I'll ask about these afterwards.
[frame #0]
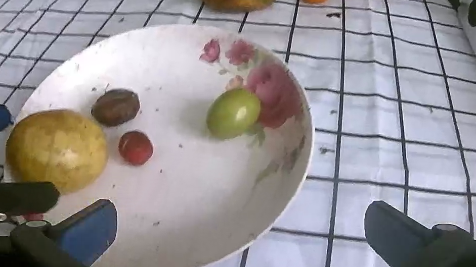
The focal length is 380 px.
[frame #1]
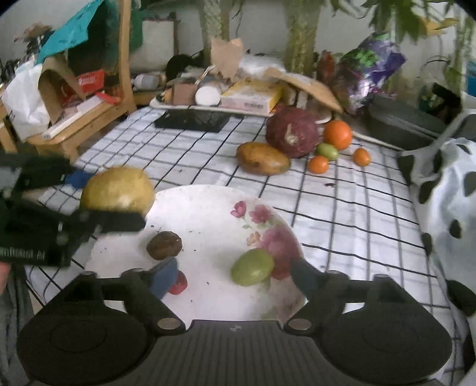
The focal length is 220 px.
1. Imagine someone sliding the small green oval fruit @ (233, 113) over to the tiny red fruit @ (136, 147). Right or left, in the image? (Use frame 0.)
Left
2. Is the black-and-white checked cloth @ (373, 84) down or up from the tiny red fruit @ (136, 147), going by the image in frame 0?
Up
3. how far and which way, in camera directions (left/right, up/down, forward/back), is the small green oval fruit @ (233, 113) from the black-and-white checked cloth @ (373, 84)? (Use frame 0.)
Left by 0.11m; down by 0.02m; back by 0.05m
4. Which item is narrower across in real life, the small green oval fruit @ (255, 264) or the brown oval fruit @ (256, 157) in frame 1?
The small green oval fruit
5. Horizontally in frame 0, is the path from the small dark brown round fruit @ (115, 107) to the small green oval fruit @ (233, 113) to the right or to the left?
Right
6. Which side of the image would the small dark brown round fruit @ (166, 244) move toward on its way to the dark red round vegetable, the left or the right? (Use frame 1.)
Right
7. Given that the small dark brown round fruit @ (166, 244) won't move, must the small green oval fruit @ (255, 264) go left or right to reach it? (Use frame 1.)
Left
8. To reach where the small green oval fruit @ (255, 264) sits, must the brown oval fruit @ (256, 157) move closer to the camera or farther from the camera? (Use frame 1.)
Closer
